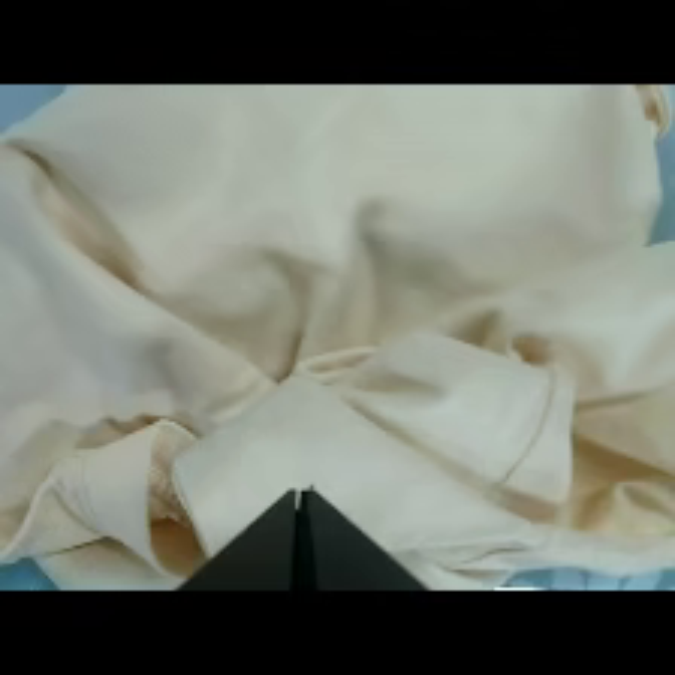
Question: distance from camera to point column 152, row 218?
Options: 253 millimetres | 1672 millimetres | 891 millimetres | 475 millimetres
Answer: 253 millimetres

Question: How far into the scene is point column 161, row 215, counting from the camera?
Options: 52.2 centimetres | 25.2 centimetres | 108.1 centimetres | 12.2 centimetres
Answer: 25.2 centimetres

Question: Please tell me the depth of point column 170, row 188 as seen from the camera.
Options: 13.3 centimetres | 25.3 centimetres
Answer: 25.3 centimetres

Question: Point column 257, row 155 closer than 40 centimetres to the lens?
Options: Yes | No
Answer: Yes

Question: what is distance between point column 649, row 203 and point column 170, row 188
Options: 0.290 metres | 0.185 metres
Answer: 0.185 metres

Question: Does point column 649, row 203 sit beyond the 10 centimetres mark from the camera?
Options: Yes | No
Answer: Yes

